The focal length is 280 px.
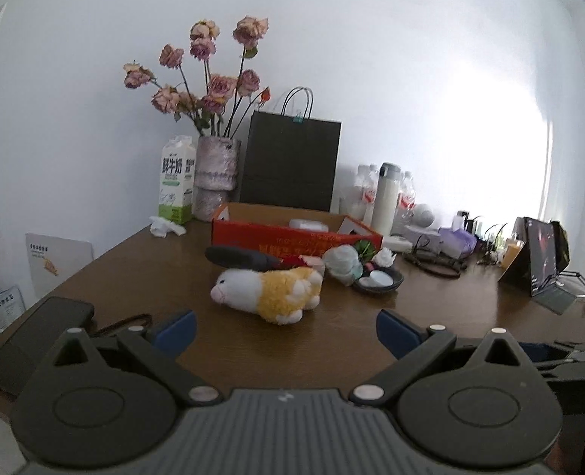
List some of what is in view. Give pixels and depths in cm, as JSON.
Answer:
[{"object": "black paper bag", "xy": [290, 163], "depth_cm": 74.8}, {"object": "yellow-and-white plush toy", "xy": [269, 291], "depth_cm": 30.2}, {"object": "red box", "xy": [294, 240], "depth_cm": 51.2}]

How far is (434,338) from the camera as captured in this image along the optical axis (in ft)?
0.275

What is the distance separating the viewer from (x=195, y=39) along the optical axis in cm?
54.4

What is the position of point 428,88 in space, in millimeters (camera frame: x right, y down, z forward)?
(479, -524, 809)

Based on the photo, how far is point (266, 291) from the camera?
303mm

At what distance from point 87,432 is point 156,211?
3.052 feet

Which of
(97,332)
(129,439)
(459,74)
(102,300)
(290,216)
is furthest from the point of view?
(459,74)

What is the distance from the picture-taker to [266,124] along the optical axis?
723 millimetres

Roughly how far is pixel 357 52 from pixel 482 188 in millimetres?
695

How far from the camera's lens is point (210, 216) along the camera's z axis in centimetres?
76.4

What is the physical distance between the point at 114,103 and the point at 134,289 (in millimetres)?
778

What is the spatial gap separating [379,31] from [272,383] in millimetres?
1033

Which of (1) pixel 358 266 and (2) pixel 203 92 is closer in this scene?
(1) pixel 358 266

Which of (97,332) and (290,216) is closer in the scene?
(97,332)

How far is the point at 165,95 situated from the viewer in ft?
1.860

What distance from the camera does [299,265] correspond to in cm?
40.4

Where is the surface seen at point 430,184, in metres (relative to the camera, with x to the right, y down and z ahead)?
(0.488, -0.188, 0.904)

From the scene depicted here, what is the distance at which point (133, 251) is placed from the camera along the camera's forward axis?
47.1 centimetres
